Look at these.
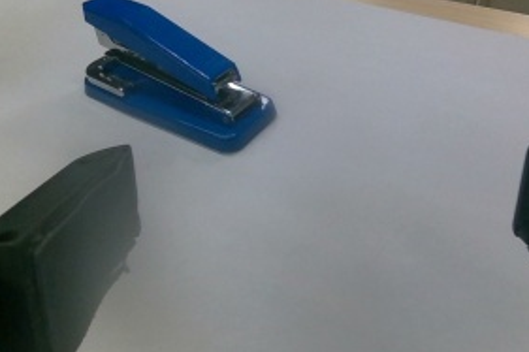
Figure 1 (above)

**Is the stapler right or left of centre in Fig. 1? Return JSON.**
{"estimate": "left"}

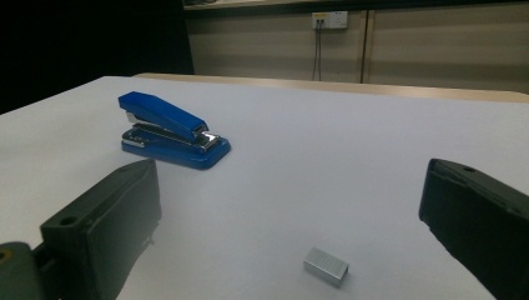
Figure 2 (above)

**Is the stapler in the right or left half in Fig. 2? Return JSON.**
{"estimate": "left"}

